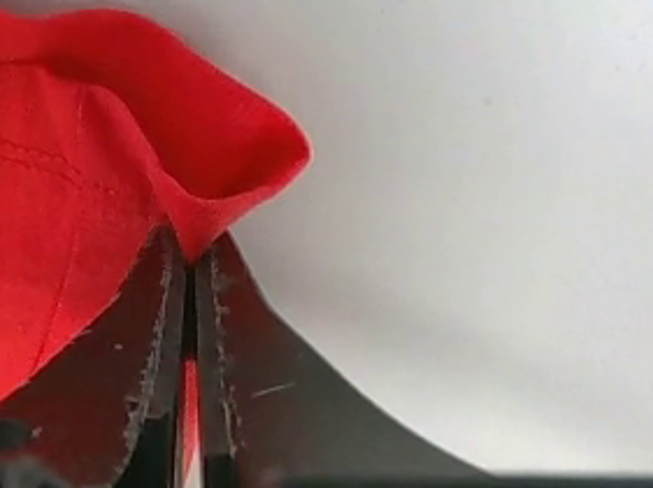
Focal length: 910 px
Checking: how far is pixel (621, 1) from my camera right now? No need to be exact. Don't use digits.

Fourteen centimetres.

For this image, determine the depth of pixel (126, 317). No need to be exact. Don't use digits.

Eleven centimetres.

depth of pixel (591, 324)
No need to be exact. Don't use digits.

Seventeen centimetres.

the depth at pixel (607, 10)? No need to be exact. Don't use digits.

Fourteen centimetres.

